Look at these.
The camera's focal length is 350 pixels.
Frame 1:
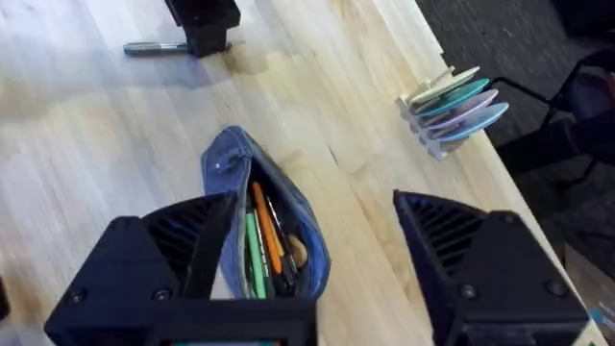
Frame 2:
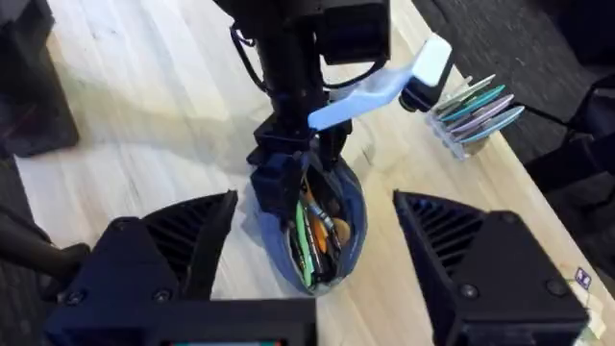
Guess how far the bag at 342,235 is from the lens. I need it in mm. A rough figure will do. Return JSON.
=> {"result_mm": 473}
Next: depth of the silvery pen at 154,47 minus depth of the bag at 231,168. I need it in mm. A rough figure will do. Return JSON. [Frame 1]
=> {"result_mm": 80}
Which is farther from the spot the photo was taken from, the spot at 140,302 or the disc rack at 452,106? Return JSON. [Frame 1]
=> {"result": "disc rack at 452,106"}
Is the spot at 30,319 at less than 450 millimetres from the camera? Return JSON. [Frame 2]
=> {"result": false}
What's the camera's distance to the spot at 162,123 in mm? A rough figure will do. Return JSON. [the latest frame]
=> {"result_mm": 504}
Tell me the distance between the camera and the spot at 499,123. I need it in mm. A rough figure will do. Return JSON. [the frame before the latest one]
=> {"result_mm": 1948}
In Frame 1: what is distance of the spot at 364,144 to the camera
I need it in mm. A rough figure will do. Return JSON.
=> {"result_mm": 554}
